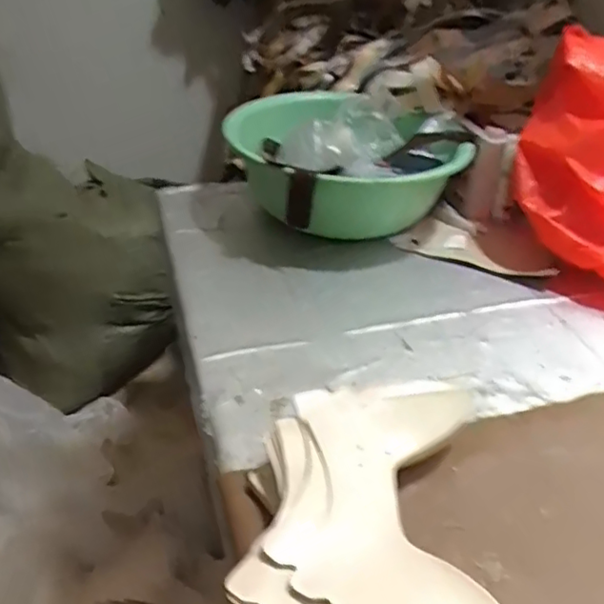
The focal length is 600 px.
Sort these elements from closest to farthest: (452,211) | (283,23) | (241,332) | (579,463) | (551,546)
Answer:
(551,546)
(579,463)
(241,332)
(452,211)
(283,23)

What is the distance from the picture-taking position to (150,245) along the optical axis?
4.554 feet

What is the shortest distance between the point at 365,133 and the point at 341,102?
2.17 inches

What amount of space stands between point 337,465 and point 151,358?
1226 millimetres

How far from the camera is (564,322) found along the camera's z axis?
66.7 centimetres

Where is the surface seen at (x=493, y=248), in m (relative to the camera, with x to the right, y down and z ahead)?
(0.266, -0.075, 0.839)

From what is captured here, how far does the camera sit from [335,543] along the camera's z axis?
388 millimetres

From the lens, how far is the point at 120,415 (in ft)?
4.607

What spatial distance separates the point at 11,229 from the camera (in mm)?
1398

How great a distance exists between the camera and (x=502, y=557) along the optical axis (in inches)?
17.06

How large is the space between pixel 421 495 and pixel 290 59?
0.934 m

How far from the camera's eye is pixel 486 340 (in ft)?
2.096

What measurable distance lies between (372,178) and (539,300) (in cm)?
23.9

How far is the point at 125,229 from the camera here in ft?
4.512

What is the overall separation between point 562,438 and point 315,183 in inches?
14.13

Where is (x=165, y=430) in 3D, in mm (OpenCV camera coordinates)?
(-305, 285, 1347)

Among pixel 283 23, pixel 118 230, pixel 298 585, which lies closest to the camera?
pixel 298 585

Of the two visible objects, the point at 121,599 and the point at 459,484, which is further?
the point at 121,599

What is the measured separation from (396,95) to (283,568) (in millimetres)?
683

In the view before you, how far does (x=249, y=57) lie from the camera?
1187mm

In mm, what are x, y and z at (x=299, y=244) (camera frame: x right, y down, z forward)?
(-3, -74, 777)

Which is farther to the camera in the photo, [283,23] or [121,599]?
[283,23]

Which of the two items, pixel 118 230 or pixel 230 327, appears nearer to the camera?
pixel 230 327
